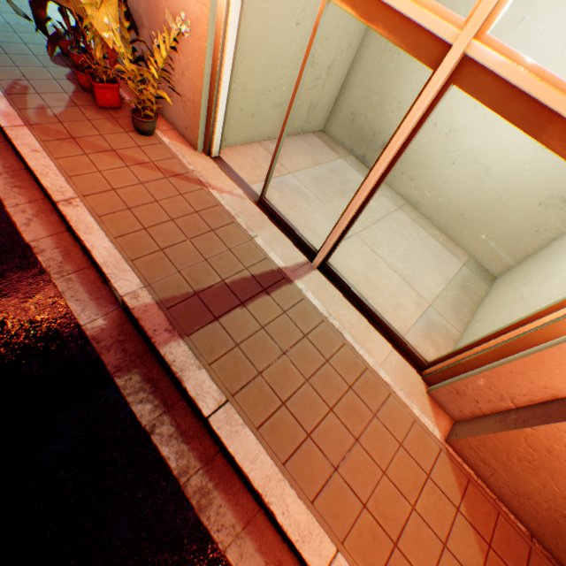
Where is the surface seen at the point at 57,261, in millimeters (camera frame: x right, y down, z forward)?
(-2293, -221, 2883)

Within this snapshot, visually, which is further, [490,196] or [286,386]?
[490,196]

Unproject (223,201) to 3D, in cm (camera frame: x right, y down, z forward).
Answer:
(-81, -112, 386)

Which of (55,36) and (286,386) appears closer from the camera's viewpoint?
(286,386)

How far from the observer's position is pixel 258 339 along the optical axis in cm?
289

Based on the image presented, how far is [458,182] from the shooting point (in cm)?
474

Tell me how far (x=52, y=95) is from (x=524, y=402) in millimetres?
6626

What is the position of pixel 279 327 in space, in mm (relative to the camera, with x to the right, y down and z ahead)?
(-43, 480, 3039)

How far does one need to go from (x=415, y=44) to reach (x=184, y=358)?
10.1ft

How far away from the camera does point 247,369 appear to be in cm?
268

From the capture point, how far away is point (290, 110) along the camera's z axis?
3.03 m

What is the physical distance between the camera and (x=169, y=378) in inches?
102

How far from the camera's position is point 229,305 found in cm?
300

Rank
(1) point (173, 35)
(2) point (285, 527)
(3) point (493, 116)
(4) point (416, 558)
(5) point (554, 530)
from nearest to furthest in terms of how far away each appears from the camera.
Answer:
(2) point (285, 527) → (4) point (416, 558) → (5) point (554, 530) → (1) point (173, 35) → (3) point (493, 116)

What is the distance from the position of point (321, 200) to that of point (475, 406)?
339 centimetres

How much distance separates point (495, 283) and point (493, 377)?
2.79m

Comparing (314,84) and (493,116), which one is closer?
(493,116)

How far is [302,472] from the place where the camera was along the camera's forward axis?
2.34 m

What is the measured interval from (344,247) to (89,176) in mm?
3374

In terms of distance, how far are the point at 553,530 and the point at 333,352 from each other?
2.37m

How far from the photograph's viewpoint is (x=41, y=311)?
2588mm

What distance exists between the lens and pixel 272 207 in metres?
3.91

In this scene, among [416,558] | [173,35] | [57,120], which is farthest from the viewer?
[57,120]
